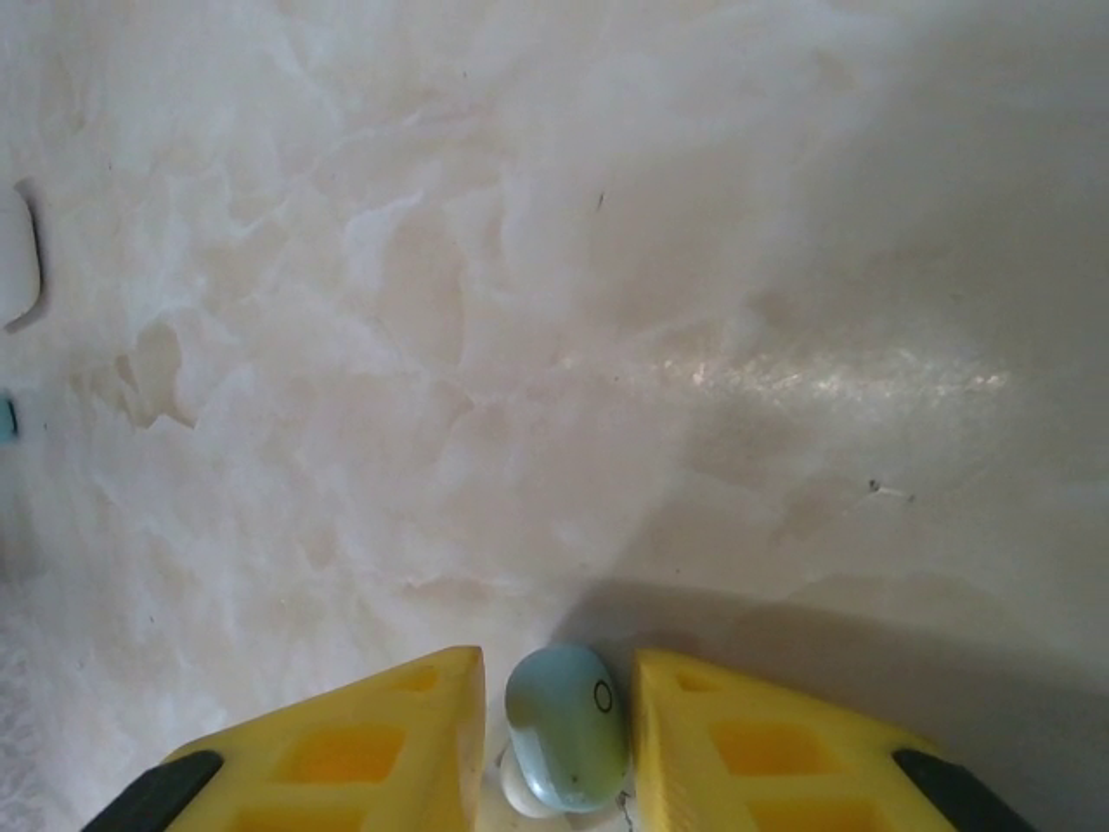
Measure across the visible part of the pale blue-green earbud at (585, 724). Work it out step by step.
Actual span ≈ 1.5 cm
Edges: (512, 738), (626, 717)
Span in pixels = √((626 − 512)² + (738 − 717)²) = 116 px
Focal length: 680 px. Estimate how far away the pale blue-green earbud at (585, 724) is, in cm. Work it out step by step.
Depth = focal length × actual span ÷ span in pixels = 680 × 1.5 ÷ 116 = 8.8 cm
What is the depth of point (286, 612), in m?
0.149
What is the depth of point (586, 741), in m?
0.087
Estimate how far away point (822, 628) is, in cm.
7.8
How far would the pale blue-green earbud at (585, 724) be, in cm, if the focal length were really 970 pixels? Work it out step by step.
Depth = focal length × actual span ÷ span in pixels = 970 × 1.5 ÷ 116 = 12.5 cm
